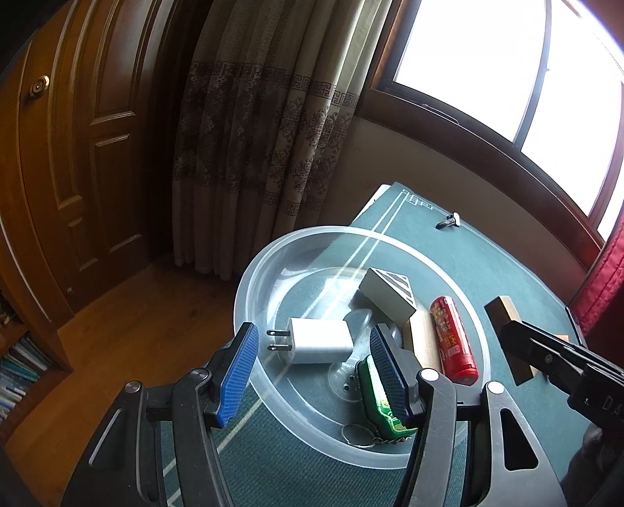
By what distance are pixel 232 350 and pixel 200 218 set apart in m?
0.880

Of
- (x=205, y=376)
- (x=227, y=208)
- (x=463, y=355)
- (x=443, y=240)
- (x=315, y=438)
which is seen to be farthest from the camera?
(x=227, y=208)

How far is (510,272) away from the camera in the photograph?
391mm

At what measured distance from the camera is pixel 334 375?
0.521ft

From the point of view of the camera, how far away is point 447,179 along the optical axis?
25.03 inches

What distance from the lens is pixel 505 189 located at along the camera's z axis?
54.5cm

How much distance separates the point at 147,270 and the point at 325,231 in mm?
1115

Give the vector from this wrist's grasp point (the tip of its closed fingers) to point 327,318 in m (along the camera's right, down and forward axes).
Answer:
(0.013, 0.012, 0.068)

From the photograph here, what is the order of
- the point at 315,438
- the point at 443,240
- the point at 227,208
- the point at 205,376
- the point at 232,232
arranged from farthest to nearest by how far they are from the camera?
the point at 232,232
the point at 227,208
the point at 443,240
the point at 315,438
the point at 205,376

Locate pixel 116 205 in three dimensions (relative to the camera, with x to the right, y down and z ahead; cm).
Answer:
(-77.3, -22.8, 69.1)

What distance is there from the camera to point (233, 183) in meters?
0.760

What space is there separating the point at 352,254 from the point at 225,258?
2.563 ft

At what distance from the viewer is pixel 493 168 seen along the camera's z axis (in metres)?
0.539

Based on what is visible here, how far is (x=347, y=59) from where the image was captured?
502 millimetres

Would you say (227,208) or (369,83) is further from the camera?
(227,208)

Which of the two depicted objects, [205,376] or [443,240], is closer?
[205,376]

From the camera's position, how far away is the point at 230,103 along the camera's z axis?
0.602 meters

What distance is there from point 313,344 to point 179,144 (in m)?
0.844

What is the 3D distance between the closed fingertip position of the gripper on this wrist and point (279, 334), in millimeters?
39

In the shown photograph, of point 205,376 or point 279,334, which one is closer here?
point 205,376

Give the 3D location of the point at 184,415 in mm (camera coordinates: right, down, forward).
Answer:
(-38, 45, 53)

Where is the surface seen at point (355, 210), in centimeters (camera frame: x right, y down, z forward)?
(15.8, -19.1, 83.7)

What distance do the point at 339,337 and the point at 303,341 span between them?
26mm

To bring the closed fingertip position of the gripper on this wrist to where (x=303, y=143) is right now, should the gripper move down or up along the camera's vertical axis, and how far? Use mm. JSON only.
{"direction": "up", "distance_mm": 408}

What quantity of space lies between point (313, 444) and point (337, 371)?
72 mm

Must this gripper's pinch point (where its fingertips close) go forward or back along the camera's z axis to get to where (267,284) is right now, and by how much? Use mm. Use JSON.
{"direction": "forward", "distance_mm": 54}

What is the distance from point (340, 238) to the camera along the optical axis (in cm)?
25.1
